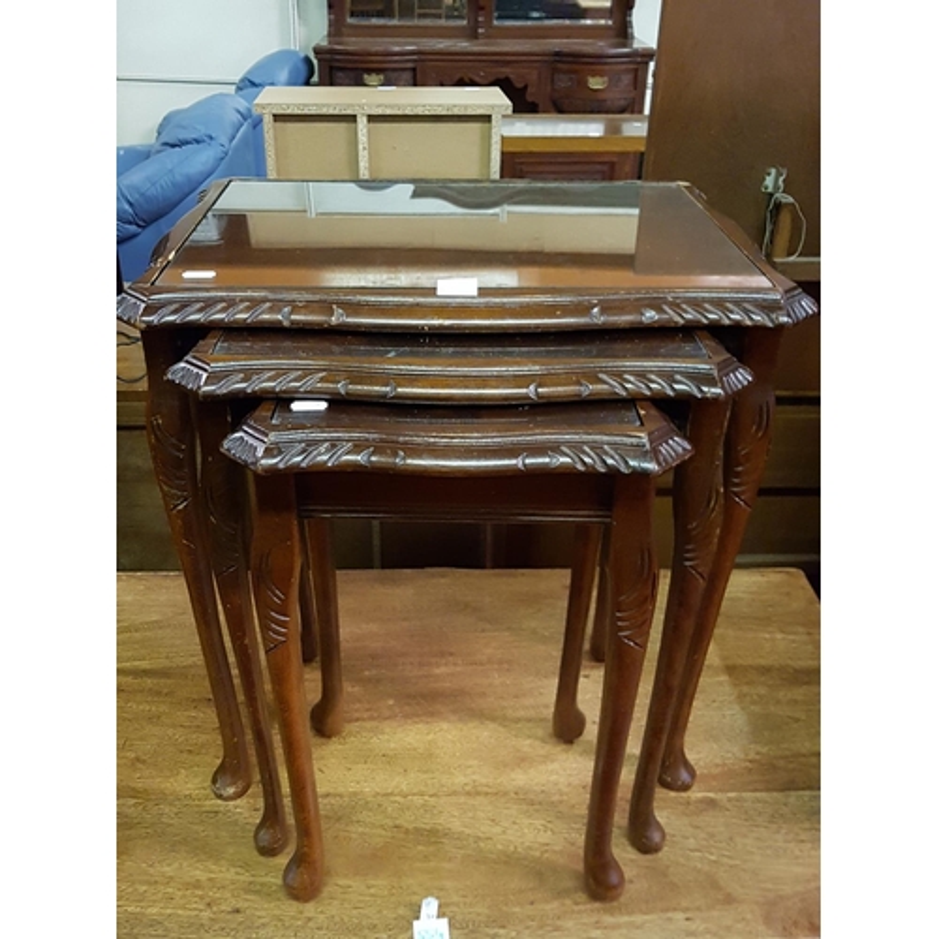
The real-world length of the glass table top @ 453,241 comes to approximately 483 millimetres.
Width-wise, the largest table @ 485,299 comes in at 559 millimetres.
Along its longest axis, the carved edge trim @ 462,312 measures 512 millimetres.
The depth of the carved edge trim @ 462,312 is 1058 millimetres.
